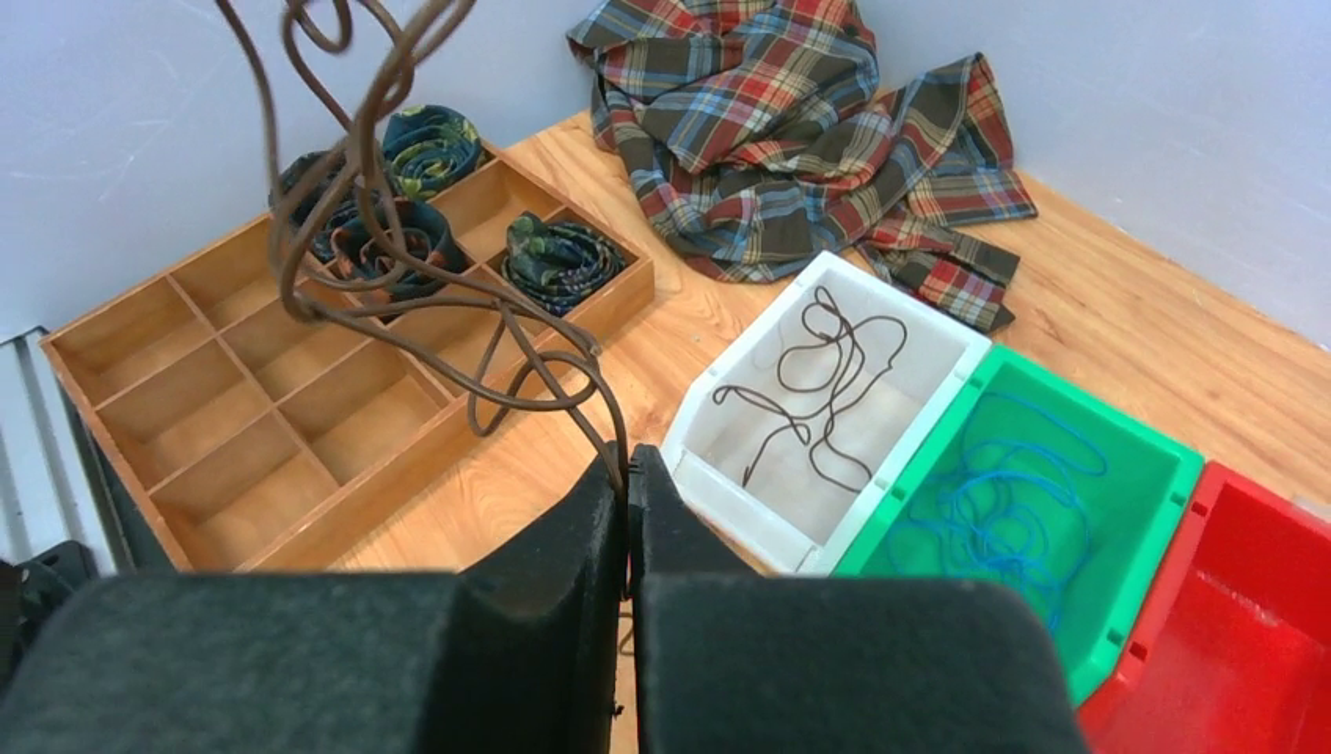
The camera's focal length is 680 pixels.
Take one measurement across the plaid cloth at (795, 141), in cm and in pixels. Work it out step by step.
Physical size: about 39.1 cm
Opposite edges: (593, 101), (1020, 186)
Apparent size = sqrt((1020 - 593)^2 + (186 - 101)^2) = 435 px
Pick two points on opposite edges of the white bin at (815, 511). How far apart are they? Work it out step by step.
Physical size: about 11.8 cm
Opposite edges: (730, 347), (901, 469)
Apparent size = sqrt((901 - 730)^2 + (469 - 347)^2) = 210 px
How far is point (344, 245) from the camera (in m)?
0.48
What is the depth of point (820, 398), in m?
0.47
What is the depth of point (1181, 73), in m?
0.47
